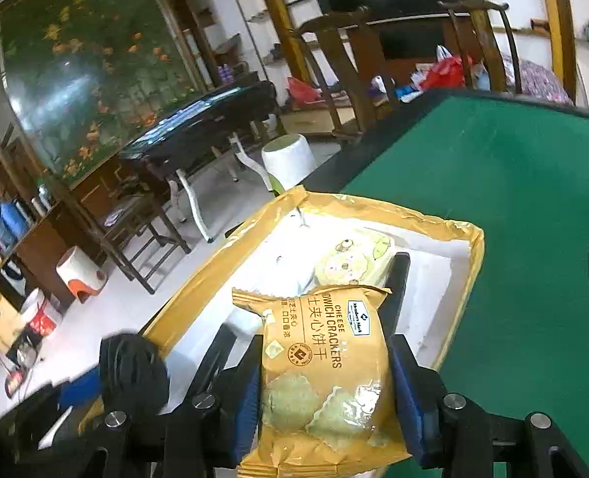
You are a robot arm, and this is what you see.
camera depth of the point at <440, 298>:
18 cm
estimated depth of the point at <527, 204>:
22 cm
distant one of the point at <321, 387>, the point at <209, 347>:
the point at <209, 347>
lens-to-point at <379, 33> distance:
179 cm
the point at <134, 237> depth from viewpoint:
219 cm
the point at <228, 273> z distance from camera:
25 cm
